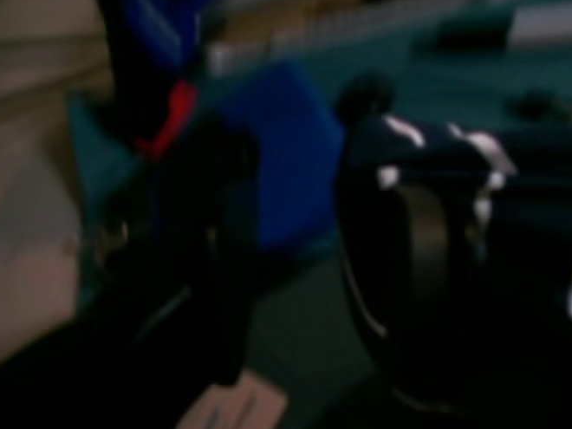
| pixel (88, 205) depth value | 0.341 metres. |
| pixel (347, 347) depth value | 0.250 metres. |
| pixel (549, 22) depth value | 0.271 metres. |
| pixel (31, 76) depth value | 0.442 metres. |
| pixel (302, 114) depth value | 0.264 metres. |
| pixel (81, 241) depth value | 0.347 metres. |
